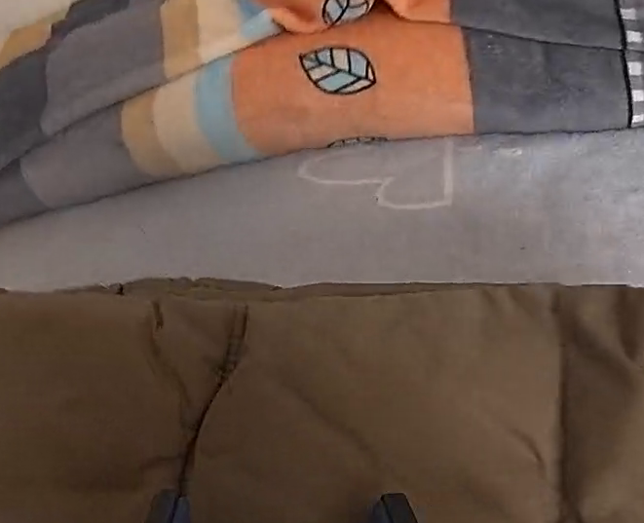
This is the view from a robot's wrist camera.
Question: Pixel (22, 229) vs pixel (579, 430): is the first one farther from the camera? Return JSON.
Answer: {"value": true}

Question: Length of the straight line joining pixel (229, 258) and pixel (22, 229)? (Unit: inches) Return JSON.
Answer: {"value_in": 9.8}

Question: How far away from the viewer does pixel (229, 18) sit? (Unit: inches) Return JSON.
Answer: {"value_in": 17.9}

